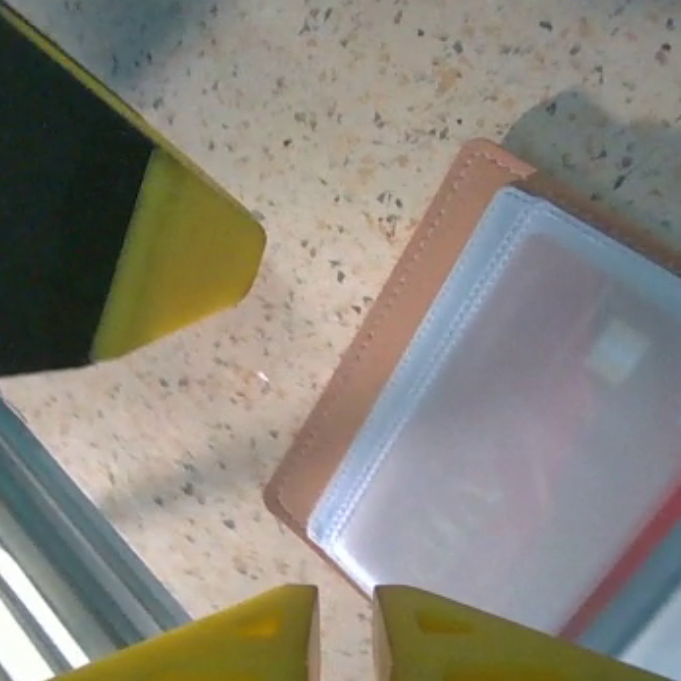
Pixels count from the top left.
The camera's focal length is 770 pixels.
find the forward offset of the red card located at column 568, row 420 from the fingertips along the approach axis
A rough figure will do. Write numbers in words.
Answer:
Six centimetres
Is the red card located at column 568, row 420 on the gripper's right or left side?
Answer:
Right
